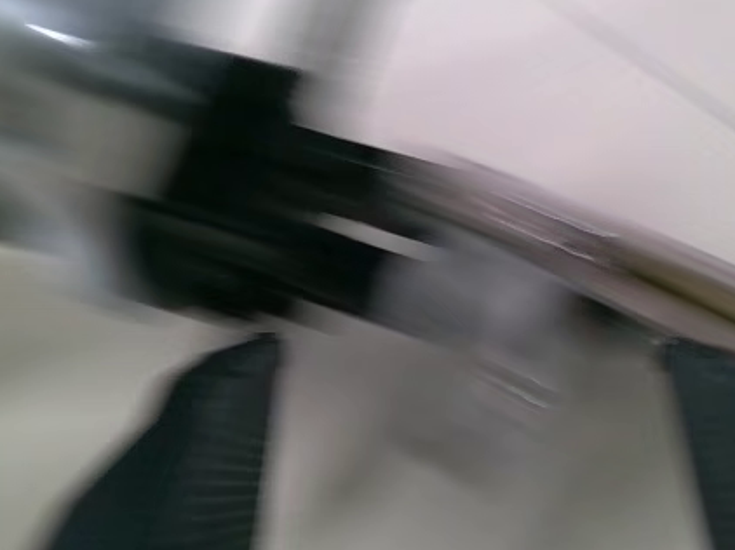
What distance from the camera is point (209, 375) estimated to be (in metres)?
0.083

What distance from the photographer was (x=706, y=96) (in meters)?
0.280

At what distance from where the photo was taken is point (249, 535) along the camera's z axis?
8.0 centimetres

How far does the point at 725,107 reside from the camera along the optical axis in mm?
276

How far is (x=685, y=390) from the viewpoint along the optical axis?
91mm

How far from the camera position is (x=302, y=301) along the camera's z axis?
13.2 centimetres
